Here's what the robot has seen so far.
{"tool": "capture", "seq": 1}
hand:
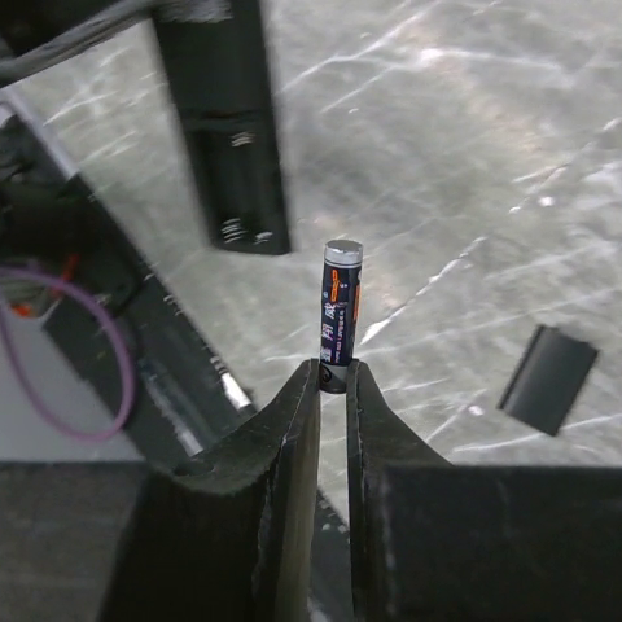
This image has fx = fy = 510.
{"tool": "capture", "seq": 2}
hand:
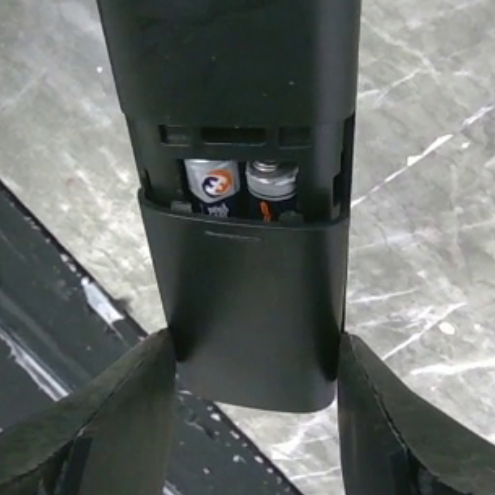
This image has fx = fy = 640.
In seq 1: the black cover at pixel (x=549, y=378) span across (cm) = 4
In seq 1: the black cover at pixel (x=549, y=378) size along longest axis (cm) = 6
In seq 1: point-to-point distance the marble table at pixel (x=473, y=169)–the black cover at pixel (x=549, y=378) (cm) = 14
